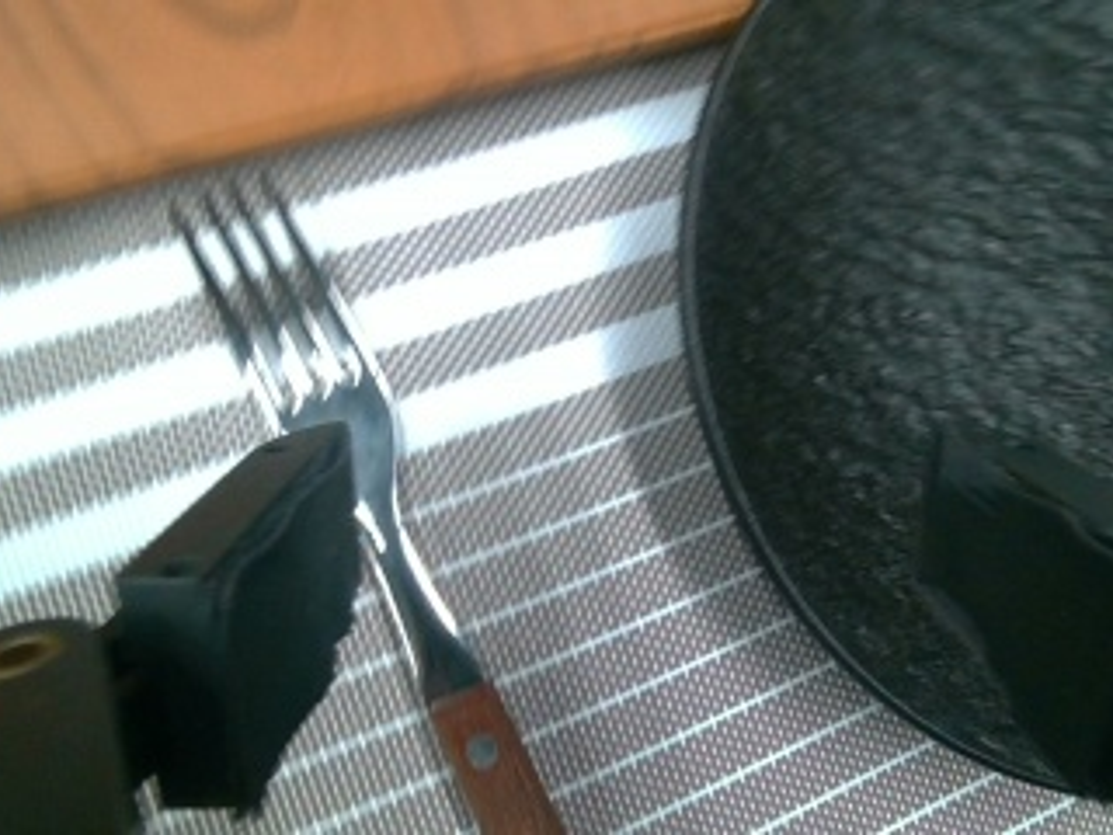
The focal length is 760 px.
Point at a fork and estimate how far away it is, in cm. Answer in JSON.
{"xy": [300, 346], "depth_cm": 15.4}
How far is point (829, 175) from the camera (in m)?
0.16
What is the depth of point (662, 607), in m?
0.16
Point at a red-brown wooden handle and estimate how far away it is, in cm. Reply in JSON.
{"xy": [488, 756], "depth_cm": 15.1}
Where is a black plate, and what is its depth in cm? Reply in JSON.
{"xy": [996, 245], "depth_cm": 17.2}
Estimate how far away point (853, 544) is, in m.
0.15
